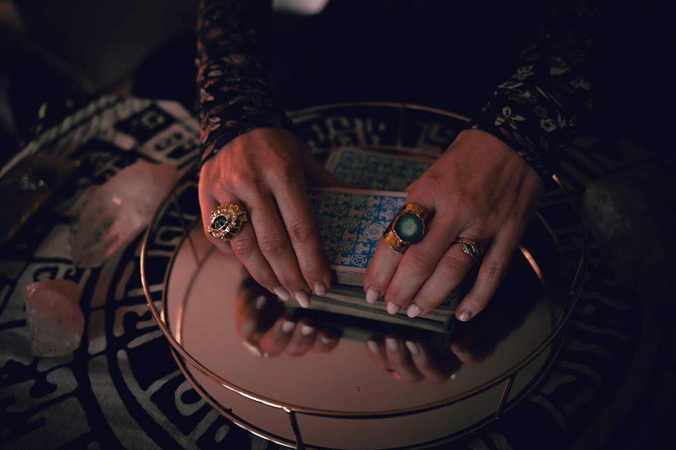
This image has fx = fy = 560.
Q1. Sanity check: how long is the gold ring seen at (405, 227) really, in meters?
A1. ~0.026 m.

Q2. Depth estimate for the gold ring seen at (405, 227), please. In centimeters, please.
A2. ~28.2 cm.

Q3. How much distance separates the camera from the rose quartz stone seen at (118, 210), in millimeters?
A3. ~415 mm.

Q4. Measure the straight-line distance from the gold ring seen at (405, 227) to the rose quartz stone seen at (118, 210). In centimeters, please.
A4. ~23.7 cm.

